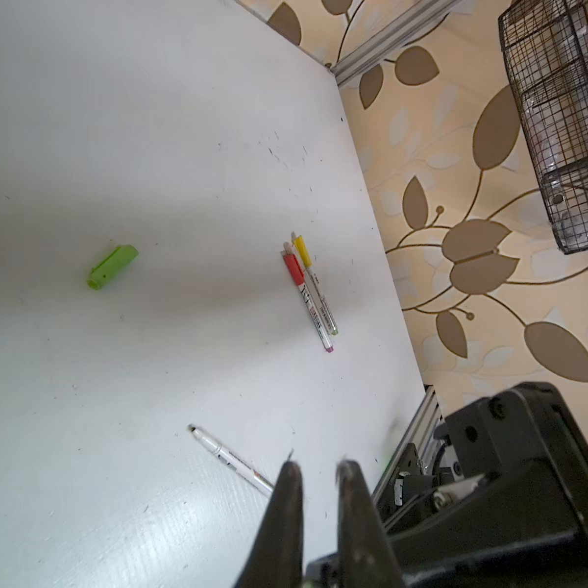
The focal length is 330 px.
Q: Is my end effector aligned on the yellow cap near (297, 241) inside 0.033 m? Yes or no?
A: No.
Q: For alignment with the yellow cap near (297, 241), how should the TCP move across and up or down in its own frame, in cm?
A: It's 3.1 cm left and 5.5 cm down in the gripper's frame.
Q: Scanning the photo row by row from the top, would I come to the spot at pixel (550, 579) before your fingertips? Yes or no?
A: No.
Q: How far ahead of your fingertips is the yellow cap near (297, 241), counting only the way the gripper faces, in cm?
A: Something like 36.3 cm.
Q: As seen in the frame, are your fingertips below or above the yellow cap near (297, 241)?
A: In the frame, the fingertips are below the yellow cap near (297, 241).
